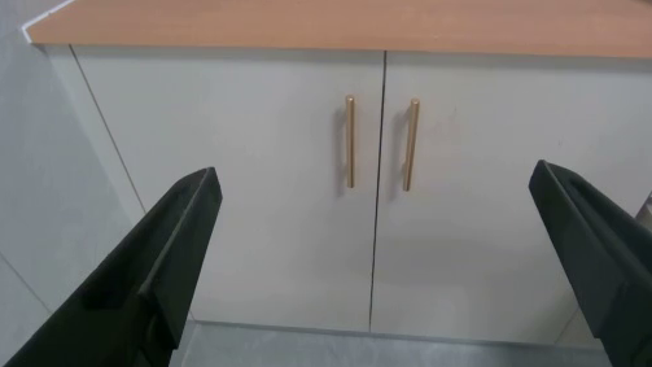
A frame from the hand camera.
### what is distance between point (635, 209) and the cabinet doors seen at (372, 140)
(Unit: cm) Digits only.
40.9

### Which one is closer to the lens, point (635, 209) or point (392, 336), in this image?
point (635, 209)

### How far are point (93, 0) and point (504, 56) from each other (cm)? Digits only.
55.5

